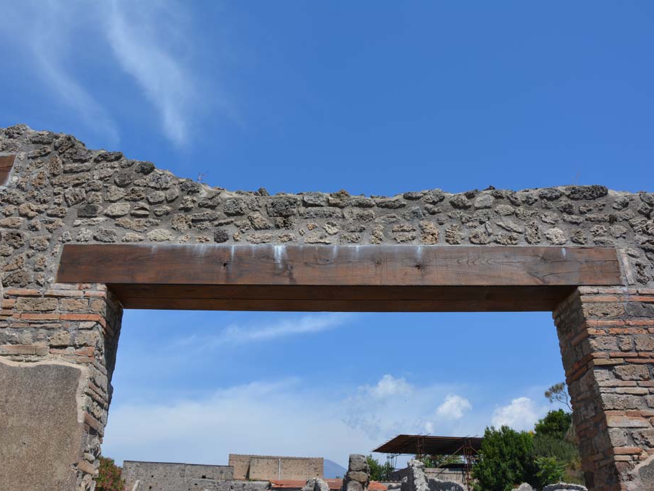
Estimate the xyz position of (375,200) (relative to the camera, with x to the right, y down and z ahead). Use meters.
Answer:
(0.39, -0.36, 4.63)

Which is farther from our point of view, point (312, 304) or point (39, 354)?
point (312, 304)

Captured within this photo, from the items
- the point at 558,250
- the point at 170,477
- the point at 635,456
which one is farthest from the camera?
the point at 170,477

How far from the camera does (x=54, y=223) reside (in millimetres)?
4466

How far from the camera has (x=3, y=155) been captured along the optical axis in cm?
484

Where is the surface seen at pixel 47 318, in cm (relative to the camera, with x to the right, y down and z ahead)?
(-197, 51, 406)

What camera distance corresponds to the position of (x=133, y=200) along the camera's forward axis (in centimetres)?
459

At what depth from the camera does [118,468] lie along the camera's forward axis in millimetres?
24492

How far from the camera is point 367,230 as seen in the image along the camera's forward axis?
14.7 feet

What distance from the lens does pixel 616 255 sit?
4.38 meters

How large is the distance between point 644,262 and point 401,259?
6.14 feet

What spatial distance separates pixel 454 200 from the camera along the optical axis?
4.59 m

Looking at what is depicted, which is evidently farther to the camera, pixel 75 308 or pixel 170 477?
pixel 170 477

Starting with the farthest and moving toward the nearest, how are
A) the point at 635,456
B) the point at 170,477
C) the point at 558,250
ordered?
the point at 170,477 → the point at 558,250 → the point at 635,456

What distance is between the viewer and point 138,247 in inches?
171

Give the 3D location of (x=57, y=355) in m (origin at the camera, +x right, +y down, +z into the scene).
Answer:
(-1.84, 0.75, 3.92)

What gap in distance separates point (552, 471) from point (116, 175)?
1925 centimetres

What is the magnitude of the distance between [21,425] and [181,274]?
1.40 meters

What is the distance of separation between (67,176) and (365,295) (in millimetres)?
2605

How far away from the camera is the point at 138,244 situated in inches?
171

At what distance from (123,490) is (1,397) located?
75.6ft

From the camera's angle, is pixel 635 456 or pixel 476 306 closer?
pixel 635 456

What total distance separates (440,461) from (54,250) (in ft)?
76.1
